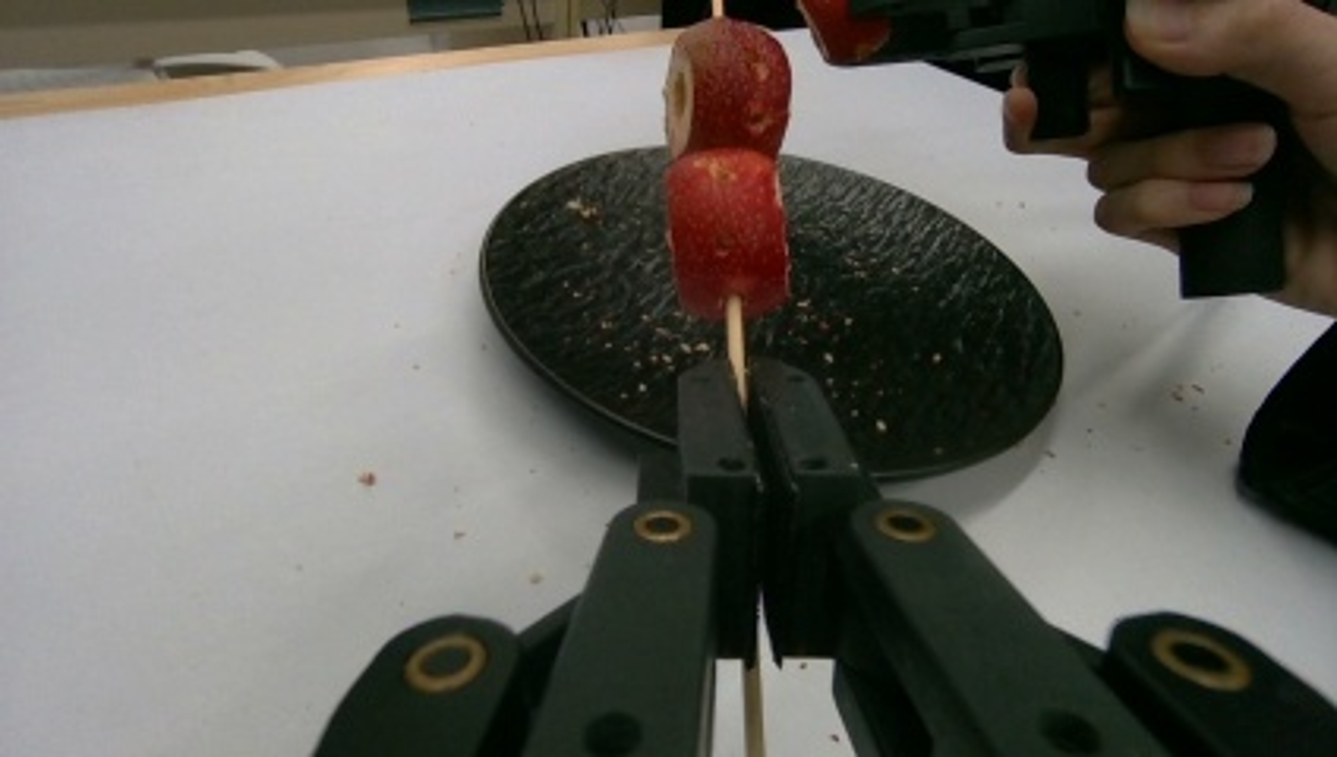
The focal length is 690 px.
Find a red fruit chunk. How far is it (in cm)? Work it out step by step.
Location: (720, 181)
Endpoints: (722, 149), (732, 293)
Size in pixels = √((732 - 722)² + (293 - 149)²) = 144 px
Real size ≈ 2.3 cm
Distance = focal length · real size / size in pixels = 690 · 2.3 / 144 = 11.0 cm
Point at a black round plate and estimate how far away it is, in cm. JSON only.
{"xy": [912, 323], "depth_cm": 25.6}
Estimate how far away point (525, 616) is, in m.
0.161
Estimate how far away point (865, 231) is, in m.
0.300
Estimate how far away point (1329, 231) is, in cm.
18.8
